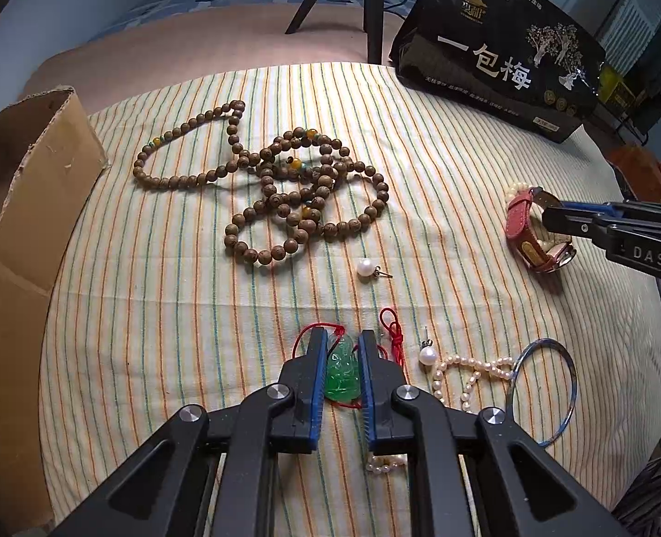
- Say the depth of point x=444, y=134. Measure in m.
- approximately 0.188 m
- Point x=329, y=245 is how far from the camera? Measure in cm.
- approximately 13.7 cm
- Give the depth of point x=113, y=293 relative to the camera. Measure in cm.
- approximately 11.1 cm
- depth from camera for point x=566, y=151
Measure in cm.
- approximately 23.5 cm
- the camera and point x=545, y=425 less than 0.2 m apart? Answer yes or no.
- yes
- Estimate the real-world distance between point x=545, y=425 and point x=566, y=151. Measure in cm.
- approximately 31.4 cm
